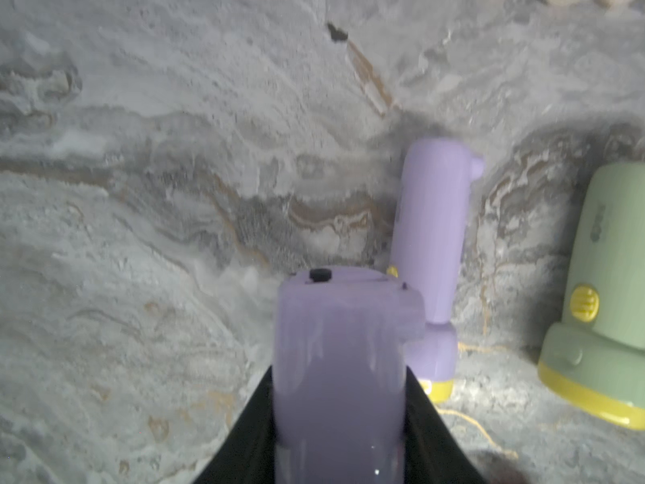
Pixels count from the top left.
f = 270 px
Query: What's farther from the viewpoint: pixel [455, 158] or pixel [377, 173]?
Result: pixel [377, 173]
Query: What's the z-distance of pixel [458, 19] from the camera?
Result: approx. 6.1 inches
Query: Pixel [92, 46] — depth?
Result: approx. 7.0 inches
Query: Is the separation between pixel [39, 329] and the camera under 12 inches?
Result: yes
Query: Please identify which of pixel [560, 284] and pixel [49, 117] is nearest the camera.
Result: pixel [560, 284]
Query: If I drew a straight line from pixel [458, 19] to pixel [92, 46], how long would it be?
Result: approx. 9.1 inches
